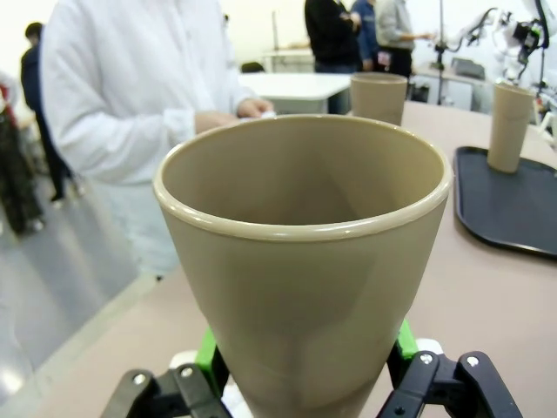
Please report the distance between the lens and the point at 191,242. Report lengths in cm.
Estimated at 6.3 centimetres.
Please report the distance between the lens and the point at 526,212. Report lengths in cm.
Estimated at 37.8 centimetres.
Please report the distance between the lens and the point at 313,309. Report lengths in cm.
Estimated at 6.3 centimetres.
Please report the distance between the lens and the point at 257,42. Report lengths in cm.
Estimated at 354.2 centimetres.
